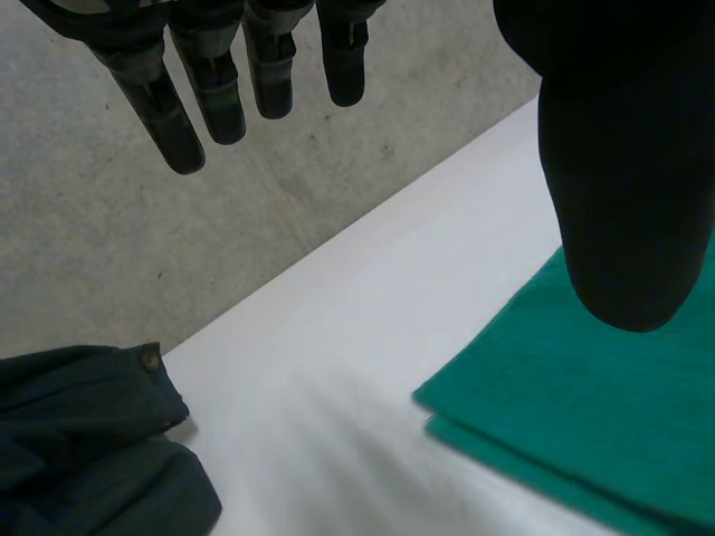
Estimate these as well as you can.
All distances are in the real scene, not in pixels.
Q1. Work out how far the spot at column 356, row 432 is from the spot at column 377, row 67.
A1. Around 62.4 centimetres

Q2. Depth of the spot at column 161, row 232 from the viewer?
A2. Around 61.1 centimetres

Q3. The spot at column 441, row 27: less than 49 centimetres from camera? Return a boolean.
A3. False

